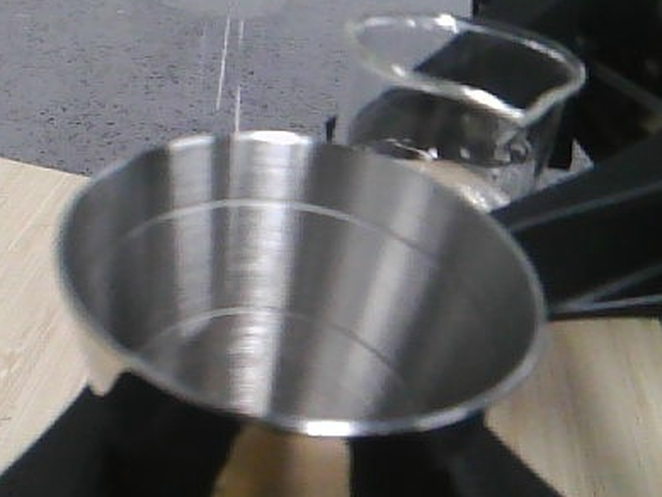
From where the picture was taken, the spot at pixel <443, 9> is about 61.9 cm away.
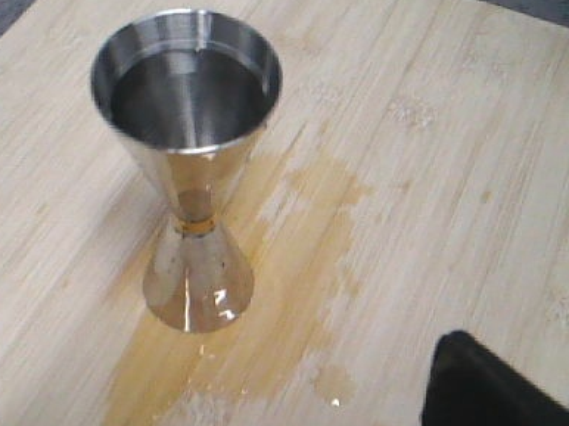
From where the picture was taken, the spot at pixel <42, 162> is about 29.4 cm away.
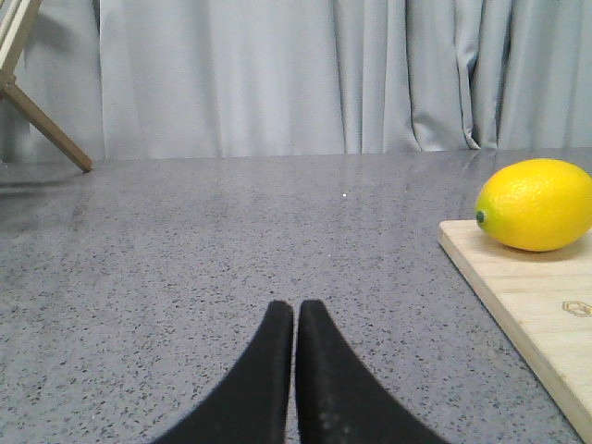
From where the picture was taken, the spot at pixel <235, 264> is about 36.9 cm away.
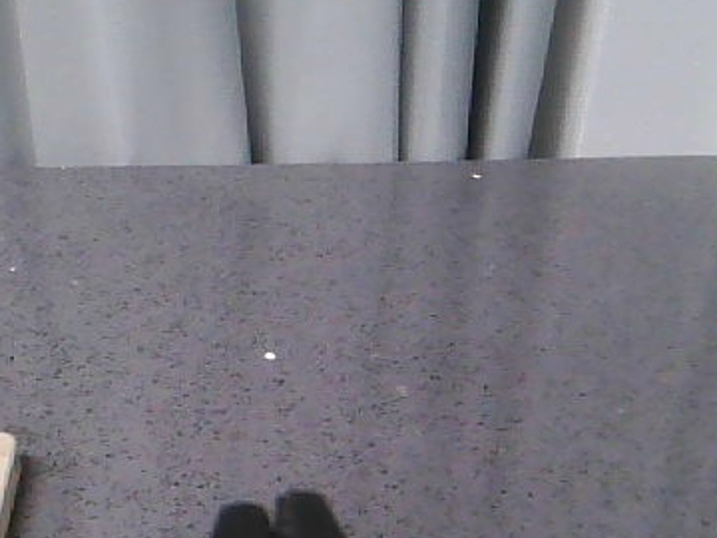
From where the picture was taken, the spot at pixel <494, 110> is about 72.2 cm away.
